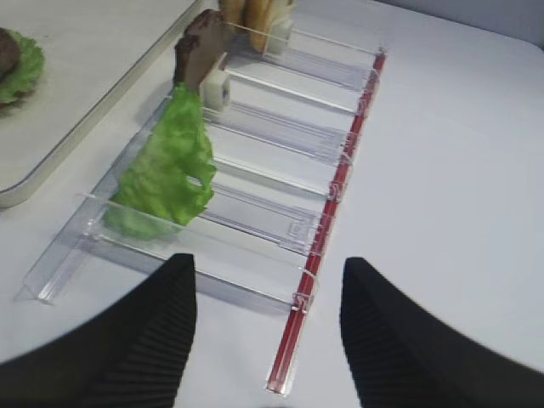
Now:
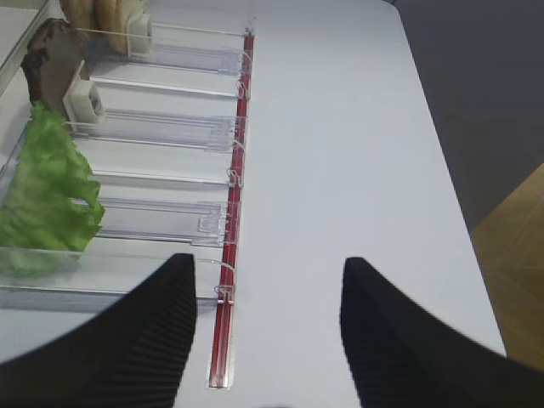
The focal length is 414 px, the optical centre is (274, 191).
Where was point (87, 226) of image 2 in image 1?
[195, 205]
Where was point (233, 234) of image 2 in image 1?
[321, 245]
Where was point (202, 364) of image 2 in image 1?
[264, 364]
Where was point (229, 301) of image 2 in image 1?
[303, 310]
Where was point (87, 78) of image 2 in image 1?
[222, 69]
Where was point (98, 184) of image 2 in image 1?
[215, 169]
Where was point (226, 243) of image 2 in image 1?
[312, 253]
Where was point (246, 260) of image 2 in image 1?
[328, 276]
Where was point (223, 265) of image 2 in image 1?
[305, 274]
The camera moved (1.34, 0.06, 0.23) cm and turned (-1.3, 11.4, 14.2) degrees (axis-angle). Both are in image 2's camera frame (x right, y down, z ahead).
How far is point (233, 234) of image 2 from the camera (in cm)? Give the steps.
In image 1: (321, 245)
Lens distortion: small
With the camera's turn undone = (321, 245) rotated by (1.3, -11.4, -14.2) degrees = (250, 232)
Disparity in x = 250 - 233 = 17 px
Pixels from centre = 250 - 274 = -24 px
Depth = (focal length * move right - pixels from centre * move ahead) / disparity = (414 * 1.34 - (-24) * 0.23) / 17 = (554.76 - (-5.52)) / 17 = 560.28 / 17 = 33.0 cm
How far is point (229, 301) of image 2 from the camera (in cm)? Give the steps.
In image 1: (303, 310)
Lens distortion: small
With the camera's turn undone = (303, 310) rotated by (1.3, -11.4, -14.2) degrees = (248, 299)
Disparity in x = 248 - 229 = 19 px
Pixels from centre = 248 - 274 = -26 px
Depth = (focal length * move right - pixels from centre * move ahead) / disparity = (414 * 1.34 - (-26) * 0.23) / 19 = (554.76 - (-5.98)) / 19 = 560.74 / 19 = 29.5 cm
